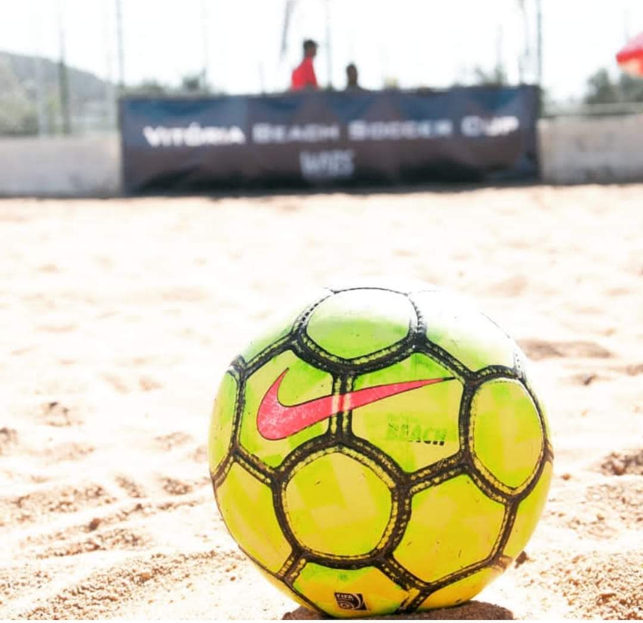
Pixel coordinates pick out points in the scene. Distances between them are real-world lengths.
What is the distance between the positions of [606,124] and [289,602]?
11448 mm

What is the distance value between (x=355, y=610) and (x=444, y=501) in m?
0.35

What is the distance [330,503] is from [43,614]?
899mm

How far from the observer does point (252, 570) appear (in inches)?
102

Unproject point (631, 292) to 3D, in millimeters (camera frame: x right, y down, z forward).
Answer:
(1877, -117, 5711)

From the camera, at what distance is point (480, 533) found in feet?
6.66

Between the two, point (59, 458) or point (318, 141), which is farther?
point (318, 141)

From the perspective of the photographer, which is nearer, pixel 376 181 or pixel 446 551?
pixel 446 551

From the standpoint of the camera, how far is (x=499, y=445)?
6.73ft

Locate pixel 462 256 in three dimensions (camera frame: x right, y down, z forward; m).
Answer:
(1.07, -0.42, 7.16)

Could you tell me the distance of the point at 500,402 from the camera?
2092 millimetres

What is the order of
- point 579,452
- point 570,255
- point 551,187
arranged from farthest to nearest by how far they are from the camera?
point 551,187 → point 570,255 → point 579,452

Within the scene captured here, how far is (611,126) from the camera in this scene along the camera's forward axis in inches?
498

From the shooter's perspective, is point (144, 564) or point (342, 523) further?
point (144, 564)

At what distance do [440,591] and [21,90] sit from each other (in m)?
18.2

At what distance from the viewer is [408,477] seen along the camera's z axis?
6.40ft

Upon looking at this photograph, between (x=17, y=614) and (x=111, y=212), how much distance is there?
27.3 feet

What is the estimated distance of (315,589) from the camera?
207 cm

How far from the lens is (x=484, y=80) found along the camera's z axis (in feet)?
51.1

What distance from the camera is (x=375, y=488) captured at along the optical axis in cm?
195

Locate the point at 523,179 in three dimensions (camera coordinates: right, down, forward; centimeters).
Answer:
(269, -175, 1255)

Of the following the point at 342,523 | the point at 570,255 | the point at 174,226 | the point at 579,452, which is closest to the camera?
the point at 342,523

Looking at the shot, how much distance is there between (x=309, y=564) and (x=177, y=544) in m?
0.84
